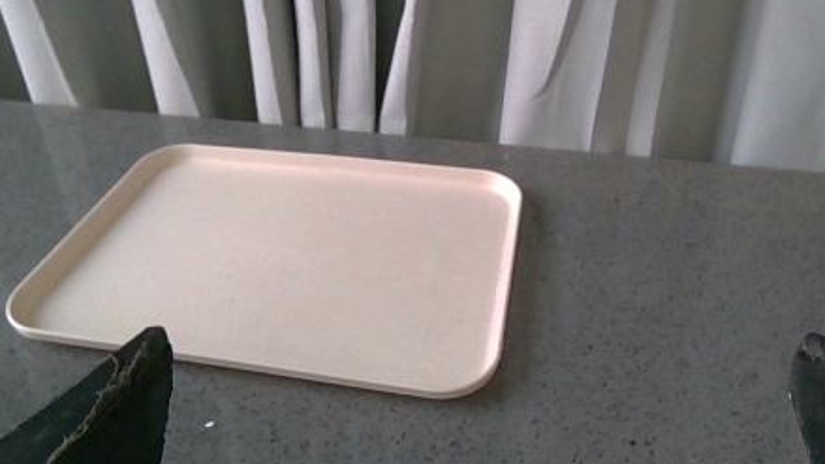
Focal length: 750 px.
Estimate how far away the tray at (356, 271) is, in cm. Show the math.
Real size ≈ 30.6 cm
Edge pixels: (70, 231), (507, 291)
Size in the image = √((507 - 70)² + (291 - 231)²) = 441 px
Depth = focal length · real size / size in the image = 750 · 30.6 / 441 = 52.0 cm
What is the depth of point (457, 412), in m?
0.400
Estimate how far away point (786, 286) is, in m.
0.484
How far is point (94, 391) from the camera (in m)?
0.082
